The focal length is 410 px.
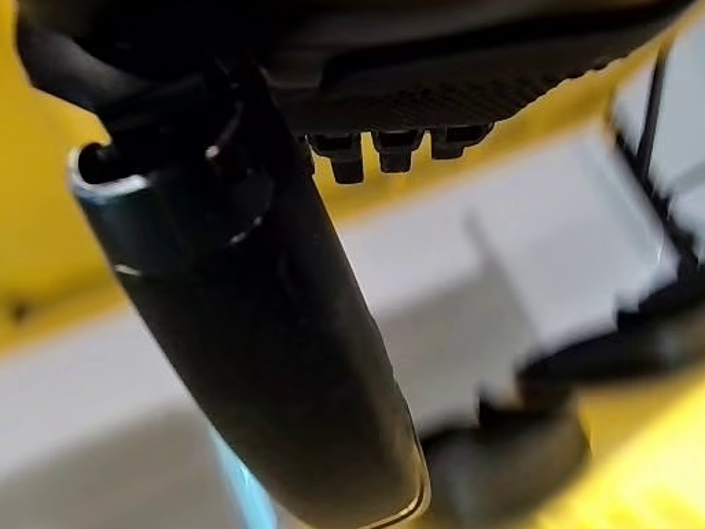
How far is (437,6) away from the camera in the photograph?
0.047m

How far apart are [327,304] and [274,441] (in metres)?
0.033

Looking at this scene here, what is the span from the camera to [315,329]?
6.9 centimetres

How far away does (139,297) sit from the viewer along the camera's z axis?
2.42 inches

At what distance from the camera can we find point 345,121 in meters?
0.072

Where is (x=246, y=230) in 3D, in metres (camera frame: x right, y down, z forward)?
(-0.014, -0.005, 0.057)

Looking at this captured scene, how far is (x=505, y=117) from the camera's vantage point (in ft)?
0.247

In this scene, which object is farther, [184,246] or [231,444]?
[231,444]

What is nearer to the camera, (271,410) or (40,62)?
(40,62)

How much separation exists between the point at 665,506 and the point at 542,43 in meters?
0.272

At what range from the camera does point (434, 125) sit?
0.250 feet

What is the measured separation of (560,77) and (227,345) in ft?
0.215

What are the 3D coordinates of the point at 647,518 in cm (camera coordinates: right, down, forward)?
(16.0, 13.7, 21.7)

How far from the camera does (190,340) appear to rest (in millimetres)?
65

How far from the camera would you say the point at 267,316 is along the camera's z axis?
0.210ft

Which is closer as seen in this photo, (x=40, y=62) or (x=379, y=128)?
(x=40, y=62)

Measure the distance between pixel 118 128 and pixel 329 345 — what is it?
4.5 cm

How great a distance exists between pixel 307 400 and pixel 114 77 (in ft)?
0.191

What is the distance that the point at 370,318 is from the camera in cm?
8.3

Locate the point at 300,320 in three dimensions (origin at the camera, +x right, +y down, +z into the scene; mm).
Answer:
(-8, 9, 67)

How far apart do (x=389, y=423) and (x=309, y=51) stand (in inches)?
2.99
